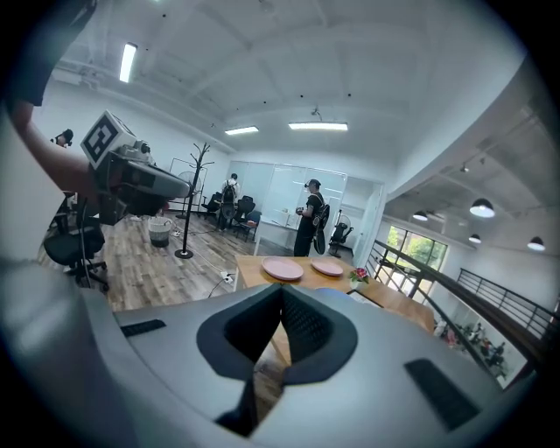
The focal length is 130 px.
<question>When you look at this photo, can you tell me which of the two, the point at (259, 185) or the person near (311, 219), is positioned farther away from the camera that took it? Format: JSON</question>
<answer>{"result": "point at (259, 185)"}</answer>
<question>Measure the straight-line distance from the point at (211, 143) to the person near (311, 219). [cm] Format: JSON</question>
<answer>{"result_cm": 445}</answer>
<question>Can you tell how far the point at (278, 191) is from the camera? [cm] Format: JSON</question>
<answer>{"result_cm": 386}</answer>
<question>Distance, the point at (177, 217) to the point at (278, 191)? [cm] Format: JSON</question>
<answer>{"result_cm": 320}</answer>
<question>Estimate how far the point at (310, 151) lies from the point at (274, 172) in the physical scene. [cm] Format: JSON</question>
<answer>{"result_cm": 124}</answer>
<question>From where this photo was taken, how far away is the point at (177, 217)? [cm] Format: JSON</question>
<answer>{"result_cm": 338}</answer>
<question>Distance from camera: which is greater, the point at (288, 253) or the point at (274, 172)? Format: JSON</question>
<answer>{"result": "point at (274, 172)"}</answer>
<question>Depth of the point at (211, 143) from the viewer? [cm] Format: JSON</question>
<answer>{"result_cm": 396}</answer>
